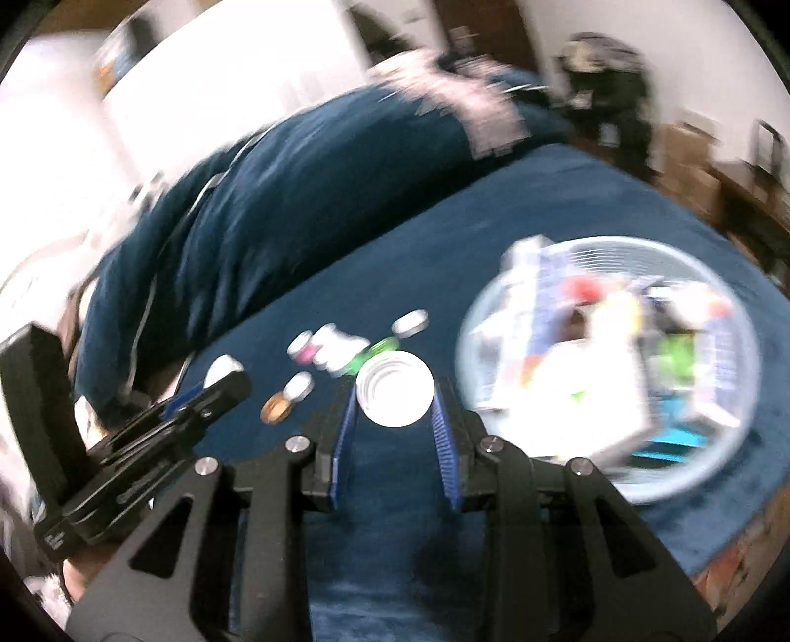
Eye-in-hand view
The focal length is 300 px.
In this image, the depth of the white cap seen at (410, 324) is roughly 362 mm.
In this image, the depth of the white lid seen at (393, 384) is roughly 118 mm.
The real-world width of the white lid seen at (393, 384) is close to 30 mm.
